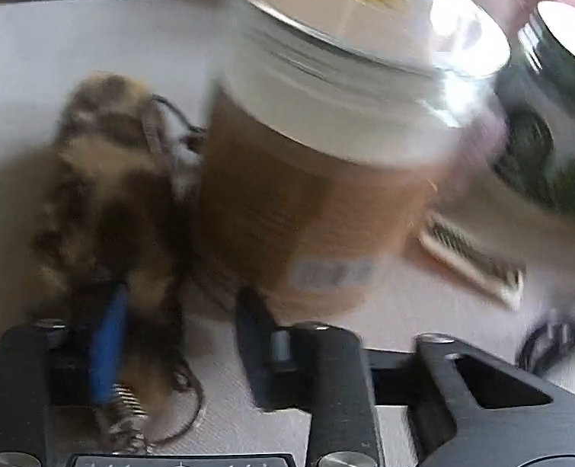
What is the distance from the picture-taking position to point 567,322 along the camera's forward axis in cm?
19.1

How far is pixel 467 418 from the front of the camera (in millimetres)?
74

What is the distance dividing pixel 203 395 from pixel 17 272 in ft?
0.23

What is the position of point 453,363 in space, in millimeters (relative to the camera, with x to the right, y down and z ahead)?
(29, 23, 95)

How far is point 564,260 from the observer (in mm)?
241

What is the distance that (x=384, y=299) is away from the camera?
7.94 inches

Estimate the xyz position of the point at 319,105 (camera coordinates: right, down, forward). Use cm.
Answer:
(0.7, -2.7, 12.0)

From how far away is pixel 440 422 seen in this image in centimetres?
8.0

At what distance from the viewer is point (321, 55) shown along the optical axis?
11.4 centimetres

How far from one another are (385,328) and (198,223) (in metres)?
0.08

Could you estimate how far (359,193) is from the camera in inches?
5.34

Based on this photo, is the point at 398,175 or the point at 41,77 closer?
the point at 398,175

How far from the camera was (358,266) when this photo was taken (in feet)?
0.52

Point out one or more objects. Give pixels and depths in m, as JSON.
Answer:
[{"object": "green-lidded jar", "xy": [572, 116], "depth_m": 0.214}, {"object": "powder jar", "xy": [329, 148], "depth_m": 0.127}]

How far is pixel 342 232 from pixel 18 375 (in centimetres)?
8.7

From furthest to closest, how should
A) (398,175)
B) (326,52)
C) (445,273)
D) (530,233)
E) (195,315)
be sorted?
(530,233) > (445,273) > (195,315) > (398,175) > (326,52)

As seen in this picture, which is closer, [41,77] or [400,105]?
[400,105]

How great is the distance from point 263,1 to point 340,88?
0.03 metres
